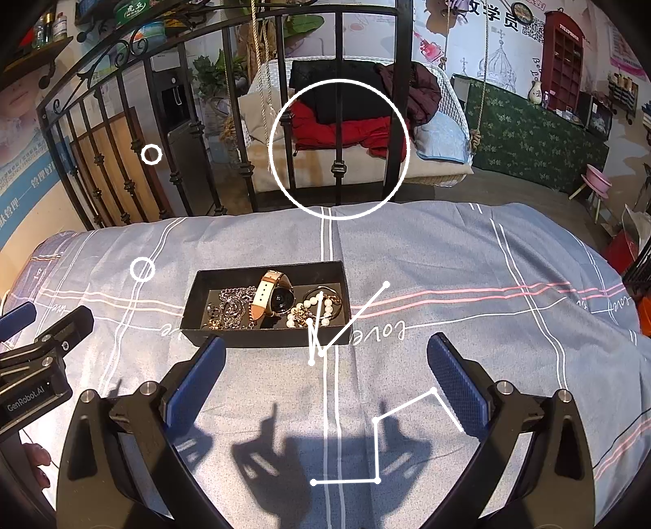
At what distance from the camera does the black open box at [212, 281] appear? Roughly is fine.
Approximately 32 cm
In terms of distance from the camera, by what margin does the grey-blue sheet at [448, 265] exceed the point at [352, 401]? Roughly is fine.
Approximately 11 cm
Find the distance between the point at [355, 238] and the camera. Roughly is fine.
Approximately 38 cm
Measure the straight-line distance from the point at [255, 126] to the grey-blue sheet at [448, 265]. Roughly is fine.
Approximately 113 cm
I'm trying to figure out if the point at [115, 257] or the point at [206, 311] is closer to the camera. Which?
The point at [206, 311]
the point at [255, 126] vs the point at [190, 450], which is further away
The point at [255, 126]
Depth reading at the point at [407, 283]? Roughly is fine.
Approximately 32 cm
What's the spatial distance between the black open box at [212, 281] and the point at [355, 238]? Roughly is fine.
Approximately 22 cm
